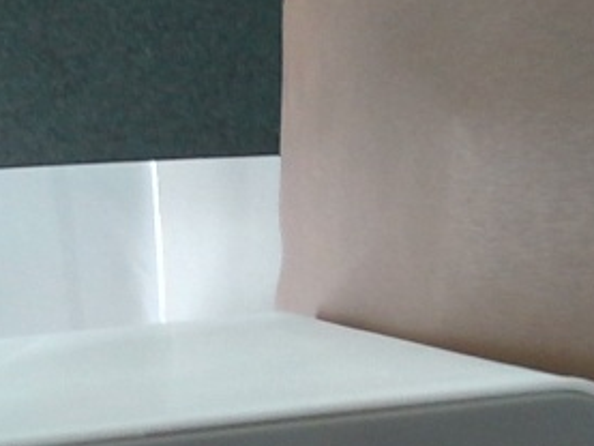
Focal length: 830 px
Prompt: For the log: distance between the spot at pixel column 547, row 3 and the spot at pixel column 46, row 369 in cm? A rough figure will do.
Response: Approximately 17 centimeters.

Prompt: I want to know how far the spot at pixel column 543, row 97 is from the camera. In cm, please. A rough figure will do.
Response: Approximately 20 centimeters.

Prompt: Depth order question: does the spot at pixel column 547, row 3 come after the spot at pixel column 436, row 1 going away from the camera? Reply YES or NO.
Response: NO.

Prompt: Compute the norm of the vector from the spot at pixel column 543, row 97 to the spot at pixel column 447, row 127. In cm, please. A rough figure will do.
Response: Approximately 6 centimeters.

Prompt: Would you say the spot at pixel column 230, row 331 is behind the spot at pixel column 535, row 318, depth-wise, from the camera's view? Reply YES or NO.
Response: YES.

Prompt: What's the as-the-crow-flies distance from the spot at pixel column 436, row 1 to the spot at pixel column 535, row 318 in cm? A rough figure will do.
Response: Approximately 11 centimeters.

